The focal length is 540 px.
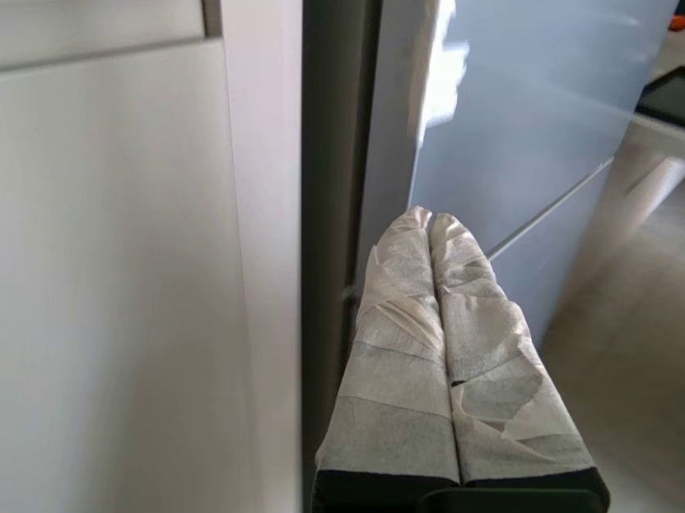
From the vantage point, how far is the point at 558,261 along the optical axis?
0.873 metres

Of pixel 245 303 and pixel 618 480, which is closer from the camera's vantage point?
pixel 245 303

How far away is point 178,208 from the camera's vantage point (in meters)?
0.331

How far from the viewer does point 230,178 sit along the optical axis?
13.79 inches

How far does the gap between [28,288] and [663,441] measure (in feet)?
4.710

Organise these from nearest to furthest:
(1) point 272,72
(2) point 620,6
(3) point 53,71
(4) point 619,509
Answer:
(3) point 53,71, (1) point 272,72, (2) point 620,6, (4) point 619,509

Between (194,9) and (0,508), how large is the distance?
31.3cm

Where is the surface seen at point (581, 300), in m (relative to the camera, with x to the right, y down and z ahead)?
(0.752, 0.139, 1.625)

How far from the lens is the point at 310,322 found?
0.531 meters

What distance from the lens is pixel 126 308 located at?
1.100ft

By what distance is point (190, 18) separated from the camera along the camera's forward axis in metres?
0.286

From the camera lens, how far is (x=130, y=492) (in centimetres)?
41.9

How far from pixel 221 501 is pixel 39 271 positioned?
1.164 feet

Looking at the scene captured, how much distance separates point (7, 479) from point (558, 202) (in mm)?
666

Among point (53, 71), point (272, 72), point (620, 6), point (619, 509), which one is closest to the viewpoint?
point (53, 71)

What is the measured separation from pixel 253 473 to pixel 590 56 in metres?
0.571

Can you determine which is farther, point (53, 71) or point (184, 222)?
point (184, 222)

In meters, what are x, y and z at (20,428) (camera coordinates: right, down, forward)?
(-0.184, 0.099, 0.315)

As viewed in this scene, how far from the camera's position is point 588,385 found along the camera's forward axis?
1.383 meters

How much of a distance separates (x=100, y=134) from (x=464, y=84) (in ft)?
0.811

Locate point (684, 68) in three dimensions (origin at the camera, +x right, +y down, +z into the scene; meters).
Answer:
(0.703, -0.388, 1.045)

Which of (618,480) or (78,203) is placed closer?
(78,203)

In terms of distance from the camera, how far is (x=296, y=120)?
0.376m
